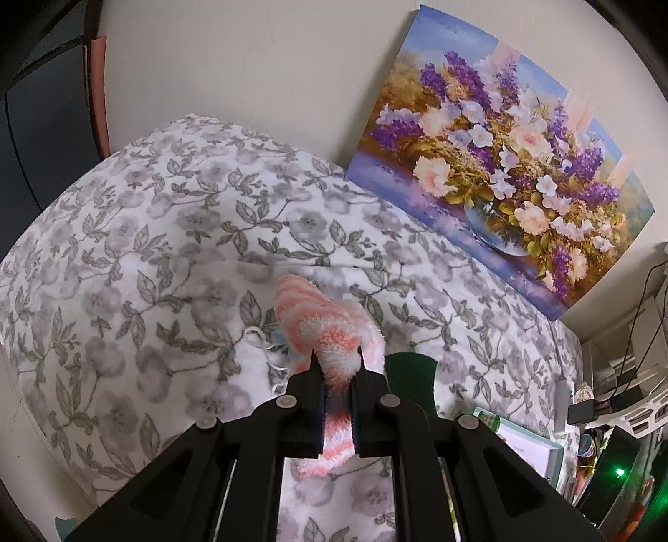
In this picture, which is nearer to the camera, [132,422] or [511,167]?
[132,422]

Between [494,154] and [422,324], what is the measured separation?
0.316 m

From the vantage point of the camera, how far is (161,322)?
0.834ft

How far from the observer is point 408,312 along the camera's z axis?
354 millimetres

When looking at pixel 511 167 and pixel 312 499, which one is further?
pixel 511 167

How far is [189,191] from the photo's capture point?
14.55 inches

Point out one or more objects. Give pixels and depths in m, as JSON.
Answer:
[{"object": "fluffy pink-and-white striped sock", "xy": [330, 329], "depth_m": 0.110}]

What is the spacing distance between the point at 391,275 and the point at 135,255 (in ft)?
1.221

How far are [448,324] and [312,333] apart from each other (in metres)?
0.314

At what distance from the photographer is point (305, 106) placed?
1.467ft

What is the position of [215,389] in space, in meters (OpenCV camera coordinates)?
(-0.126, 0.110, 0.238)

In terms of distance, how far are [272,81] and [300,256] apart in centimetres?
43.2

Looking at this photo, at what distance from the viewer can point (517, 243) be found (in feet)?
1.319

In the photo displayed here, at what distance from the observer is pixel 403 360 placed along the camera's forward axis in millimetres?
280

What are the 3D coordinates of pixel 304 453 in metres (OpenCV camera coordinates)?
(-0.009, 0.052, 0.067)

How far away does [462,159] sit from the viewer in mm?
364

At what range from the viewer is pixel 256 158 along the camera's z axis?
45.4 centimetres

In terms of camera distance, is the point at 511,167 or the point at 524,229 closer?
the point at 511,167
